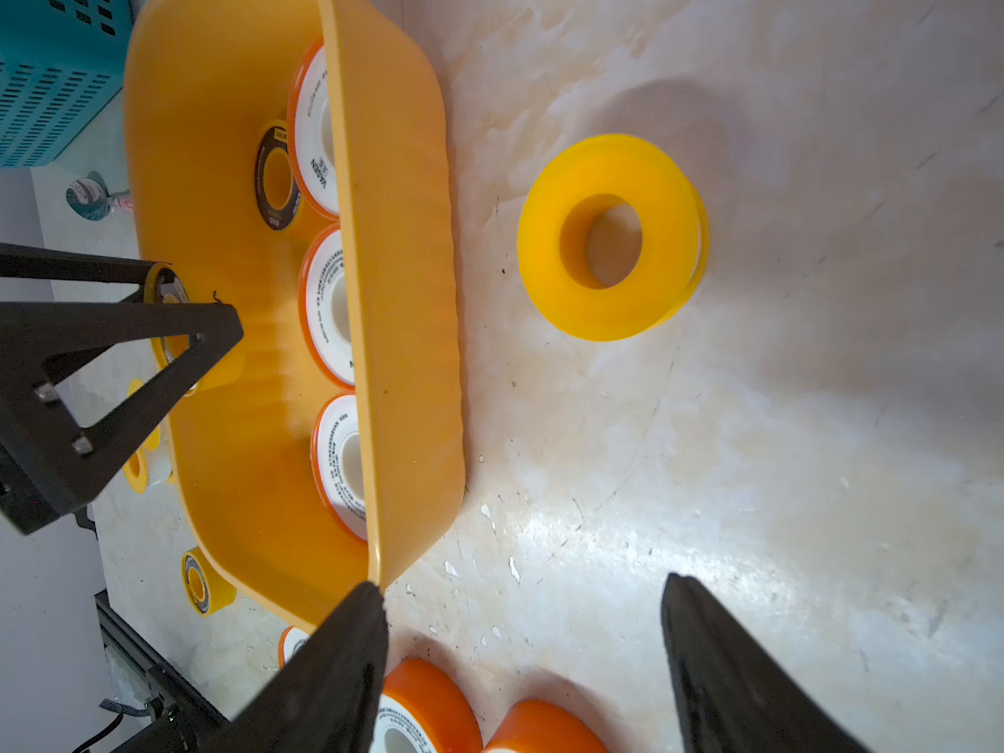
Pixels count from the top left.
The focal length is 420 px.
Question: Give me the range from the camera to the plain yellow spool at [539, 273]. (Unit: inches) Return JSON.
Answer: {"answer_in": 5.6}

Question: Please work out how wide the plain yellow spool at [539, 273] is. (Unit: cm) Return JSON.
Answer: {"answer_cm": 5.8}

